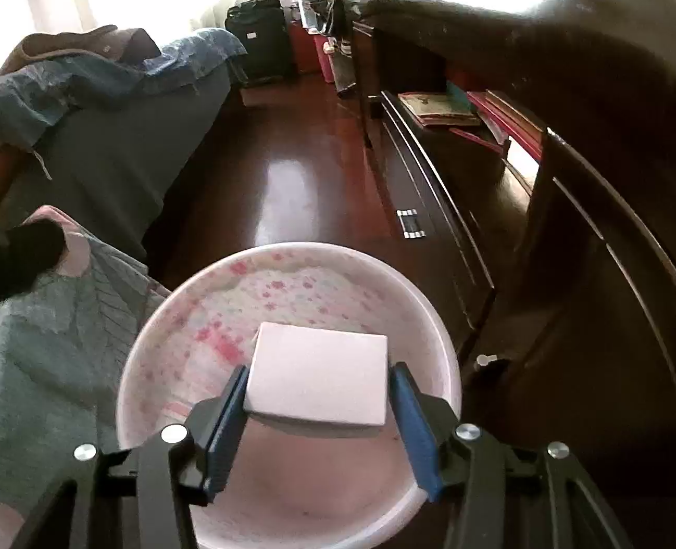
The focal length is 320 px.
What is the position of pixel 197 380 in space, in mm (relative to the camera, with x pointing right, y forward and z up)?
(-122, 249, -92)

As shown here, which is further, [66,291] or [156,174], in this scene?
[156,174]

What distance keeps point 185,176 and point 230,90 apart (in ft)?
2.528

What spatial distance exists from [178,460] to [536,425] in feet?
0.781

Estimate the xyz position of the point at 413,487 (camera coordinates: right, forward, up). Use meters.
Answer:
(0.037, 0.124, -0.100)

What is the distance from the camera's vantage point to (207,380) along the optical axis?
261mm

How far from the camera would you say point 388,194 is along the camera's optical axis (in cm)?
86.1

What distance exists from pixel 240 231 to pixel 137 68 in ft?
2.102

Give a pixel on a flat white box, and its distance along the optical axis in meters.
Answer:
(318,378), 0.103 meters

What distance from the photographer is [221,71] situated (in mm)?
1348

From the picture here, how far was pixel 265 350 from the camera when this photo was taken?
0.108 metres

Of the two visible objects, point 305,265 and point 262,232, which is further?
point 262,232

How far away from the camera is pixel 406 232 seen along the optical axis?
58.0 cm

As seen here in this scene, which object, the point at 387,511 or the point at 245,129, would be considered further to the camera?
the point at 245,129

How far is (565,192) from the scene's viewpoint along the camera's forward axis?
0.447 feet

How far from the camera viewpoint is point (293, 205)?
3.514 feet

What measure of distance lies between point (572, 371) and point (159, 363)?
282 millimetres

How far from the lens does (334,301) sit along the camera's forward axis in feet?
0.882
